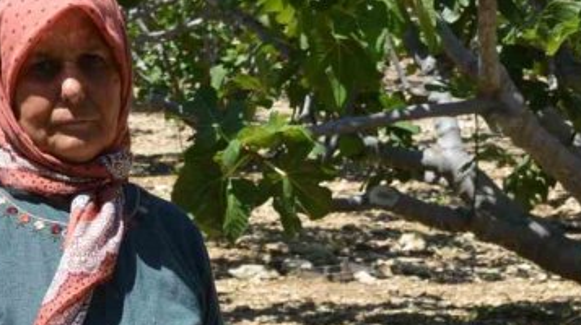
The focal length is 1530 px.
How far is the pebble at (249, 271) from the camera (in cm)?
1056.6
